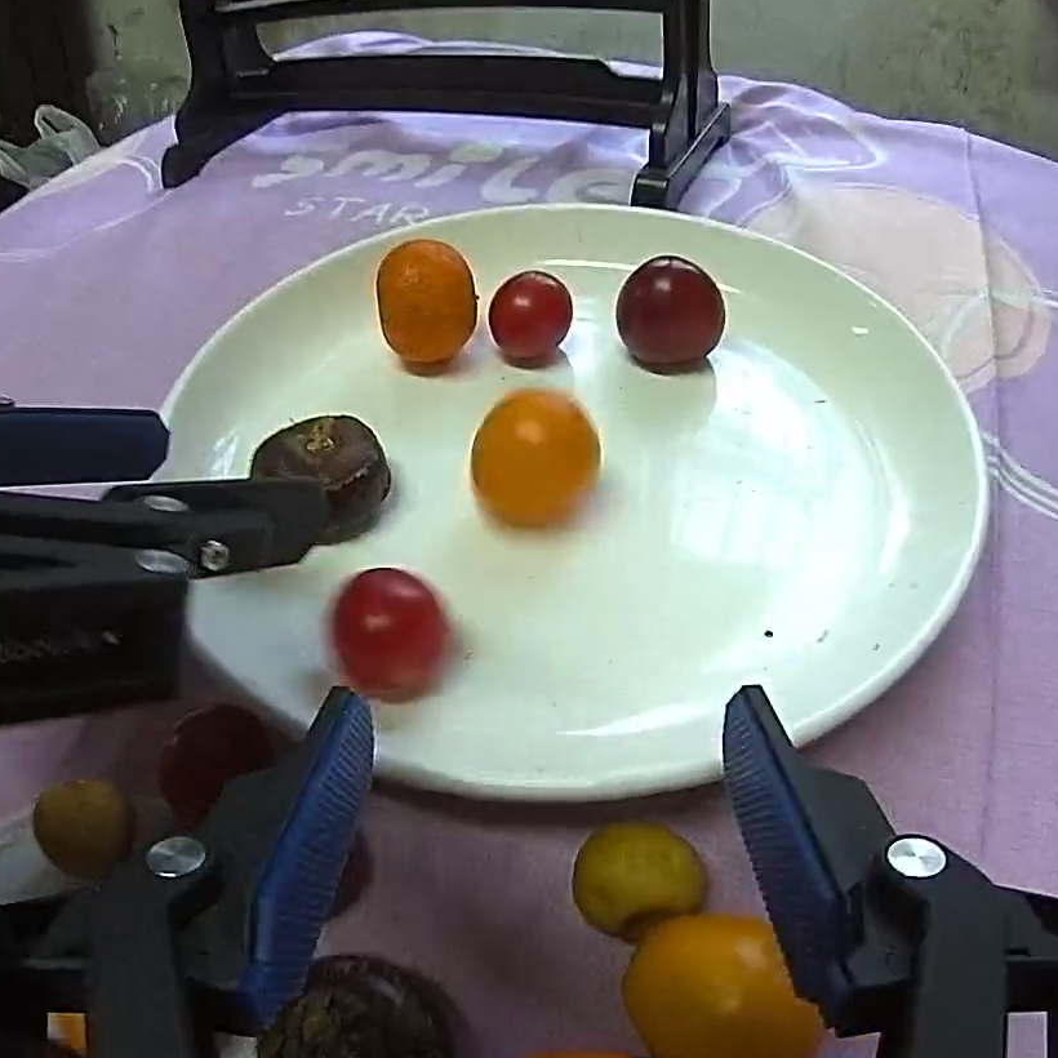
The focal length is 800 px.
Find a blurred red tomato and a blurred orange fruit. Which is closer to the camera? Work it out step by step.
Blurred red tomato: at (389, 631), depth ≈ 18.0 cm
Blurred orange fruit: at (534, 457), depth ≈ 22.0 cm
Compare the depths: 18.0 < 22.0
Closer to the camera: blurred red tomato
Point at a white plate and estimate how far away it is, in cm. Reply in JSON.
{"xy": [818, 605], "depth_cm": 20.4}
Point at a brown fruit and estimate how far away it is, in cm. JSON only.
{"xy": [354, 1050], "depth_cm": 12.2}
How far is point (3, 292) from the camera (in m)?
0.373
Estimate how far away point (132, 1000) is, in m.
0.053
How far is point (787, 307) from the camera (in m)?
0.288
